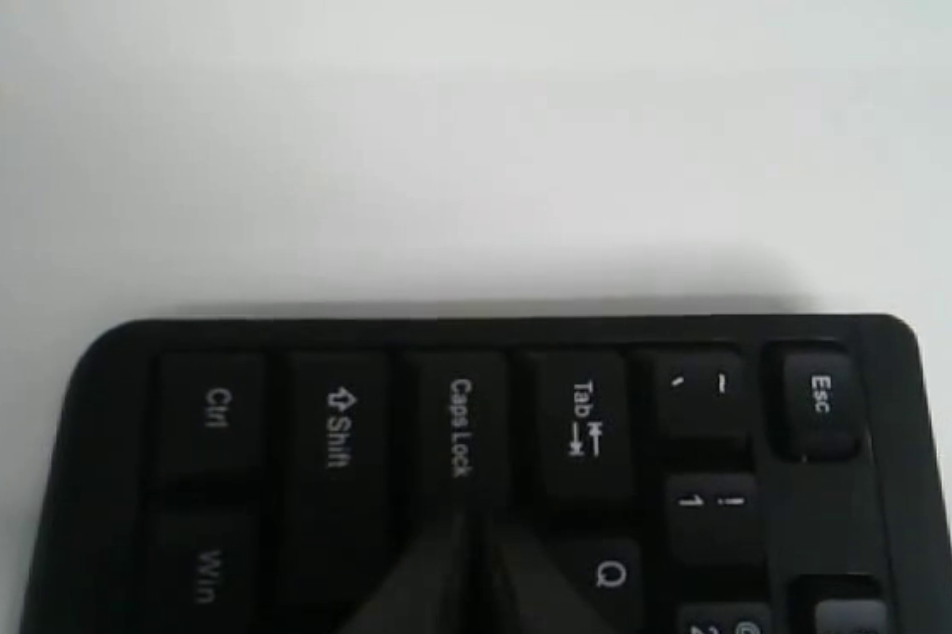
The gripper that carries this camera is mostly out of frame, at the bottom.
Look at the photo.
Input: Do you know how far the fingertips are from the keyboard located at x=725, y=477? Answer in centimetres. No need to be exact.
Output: 4 centimeters.
